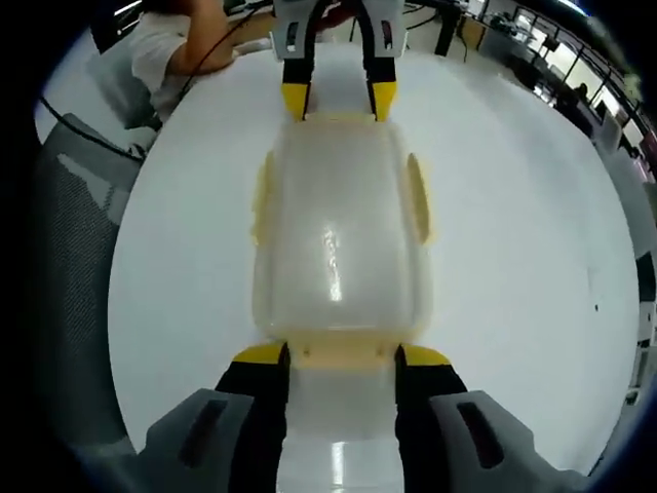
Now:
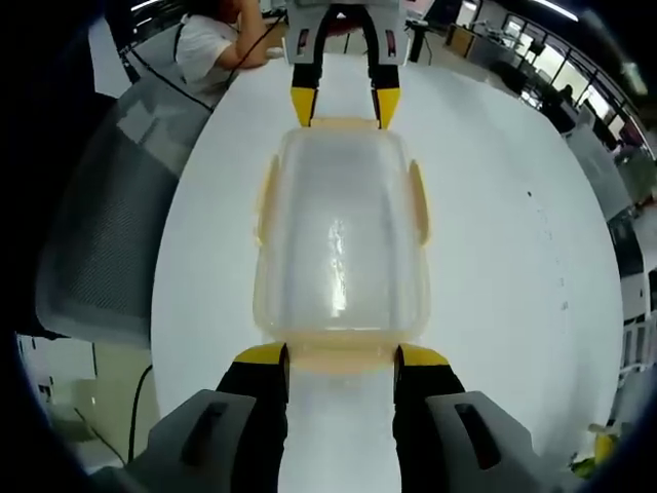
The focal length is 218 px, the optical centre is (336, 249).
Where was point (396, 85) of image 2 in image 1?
moved
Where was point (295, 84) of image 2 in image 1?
moved
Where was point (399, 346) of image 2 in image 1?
on the gripper
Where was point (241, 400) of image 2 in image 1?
on the gripper
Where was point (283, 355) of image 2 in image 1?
on the gripper
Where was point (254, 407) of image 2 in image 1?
on the gripper
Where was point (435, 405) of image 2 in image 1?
on the gripper
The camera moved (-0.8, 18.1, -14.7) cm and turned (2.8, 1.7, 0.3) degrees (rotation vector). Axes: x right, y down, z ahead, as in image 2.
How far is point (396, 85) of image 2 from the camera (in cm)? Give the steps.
Same point in image 1: it moved, so can't triangulate
Depth: about 14.0 cm
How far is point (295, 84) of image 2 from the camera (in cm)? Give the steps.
Same point in image 1: it moved, so can't triangulate
Depth: about 14.1 cm
